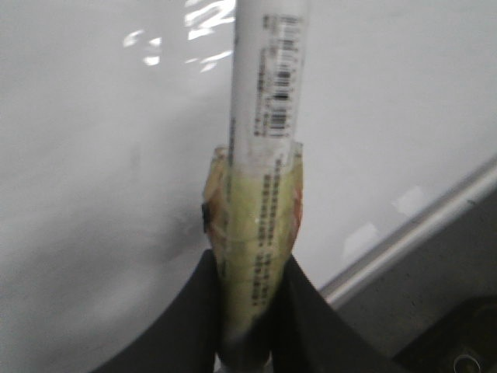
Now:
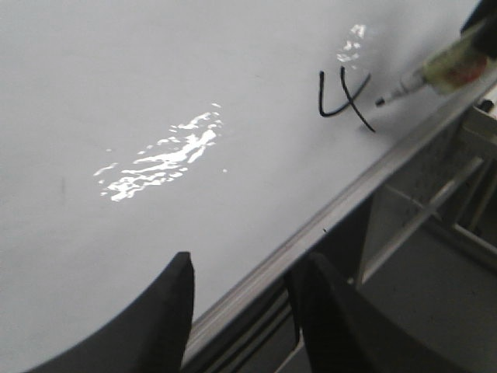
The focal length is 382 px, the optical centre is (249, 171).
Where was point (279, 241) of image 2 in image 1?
[402, 218]
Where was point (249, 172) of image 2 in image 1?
[380, 131]
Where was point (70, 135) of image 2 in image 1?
[131, 95]
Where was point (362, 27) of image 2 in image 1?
out of view
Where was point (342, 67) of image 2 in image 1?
out of view
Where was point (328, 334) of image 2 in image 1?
on the gripper
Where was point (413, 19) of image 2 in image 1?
out of view
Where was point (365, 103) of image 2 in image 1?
out of view
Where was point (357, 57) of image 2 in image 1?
out of view
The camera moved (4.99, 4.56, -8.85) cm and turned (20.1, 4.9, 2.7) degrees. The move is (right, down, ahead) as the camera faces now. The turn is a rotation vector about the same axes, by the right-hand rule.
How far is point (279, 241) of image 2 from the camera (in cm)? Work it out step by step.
Same point in image 1: (402, 218)
Lens distortion: small
Corrected for the turn = (402, 218) rotated by (-20.1, -4.9, -2.7) degrees = (385, 355)
Shift in y = 355 - 241 = 114 px
Pixels from centre = 355 - 171 = 184 px
Depth = (focal length * move down - pixels from centre * move ahead) / shift = (382 * 4.56 - 184 * (-8.85)) / 114 = (1741.92 - (-1628.4)) / 114 = 3370.32 / 114 = 29.6 cm
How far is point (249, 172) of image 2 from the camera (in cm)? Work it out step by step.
Same point in image 1: (380, 131)
Lens distortion: small
Corrected for the turn = (380, 131) rotated by (-20.1, -4.9, -2.7) degrees = (348, 261)
Shift in x = 348 - 249 = 99 px
Pixels from centre = 348 - 249 = 99 px
Depth = (focal length * move right - pixels from centre * move ahead) / shift = (382 * 4.99 - 99 * (-8.85)) / 99 = (1906.18 - (-876.15)) / 99 = 2782.33 / 99 = 28.1 cm
